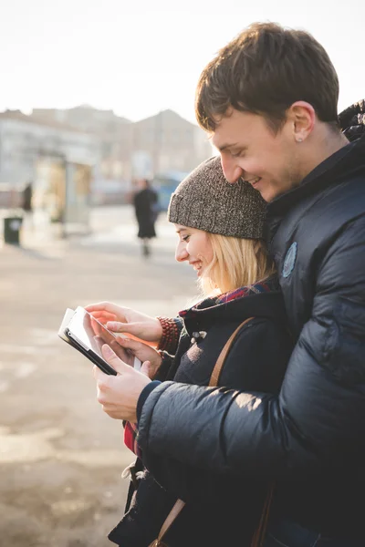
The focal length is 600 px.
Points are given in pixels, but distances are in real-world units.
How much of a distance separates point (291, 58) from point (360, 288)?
0.54m

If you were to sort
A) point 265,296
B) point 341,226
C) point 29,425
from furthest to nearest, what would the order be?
point 29,425 > point 265,296 > point 341,226

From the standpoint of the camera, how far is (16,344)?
6469 millimetres

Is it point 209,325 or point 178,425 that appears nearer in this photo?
point 178,425

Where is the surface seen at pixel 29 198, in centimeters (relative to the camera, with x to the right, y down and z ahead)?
(-557, -274, 2195)

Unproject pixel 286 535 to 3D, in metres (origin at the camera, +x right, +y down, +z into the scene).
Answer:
(0.25, 0.64, 1.46)

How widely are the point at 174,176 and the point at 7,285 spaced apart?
31580 mm

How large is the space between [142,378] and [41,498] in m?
2.21

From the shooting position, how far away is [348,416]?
117 cm

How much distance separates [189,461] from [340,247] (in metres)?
0.58

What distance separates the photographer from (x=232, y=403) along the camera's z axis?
4.34 feet

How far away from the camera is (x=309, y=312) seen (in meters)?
1.29

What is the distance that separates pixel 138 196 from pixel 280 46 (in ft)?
46.8

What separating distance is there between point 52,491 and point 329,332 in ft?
8.99

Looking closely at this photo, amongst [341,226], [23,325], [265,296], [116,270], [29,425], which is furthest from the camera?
[116,270]

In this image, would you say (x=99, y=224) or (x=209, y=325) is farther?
(x=99, y=224)

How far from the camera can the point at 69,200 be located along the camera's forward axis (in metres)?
19.5

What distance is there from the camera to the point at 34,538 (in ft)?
9.80

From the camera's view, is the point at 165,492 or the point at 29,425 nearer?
the point at 165,492

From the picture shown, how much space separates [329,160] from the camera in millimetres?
1316

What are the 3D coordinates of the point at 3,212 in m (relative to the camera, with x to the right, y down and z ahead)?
(-8.54, -2.89, 28.69)

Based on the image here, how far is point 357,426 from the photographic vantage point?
118 cm

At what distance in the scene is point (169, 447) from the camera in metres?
1.36
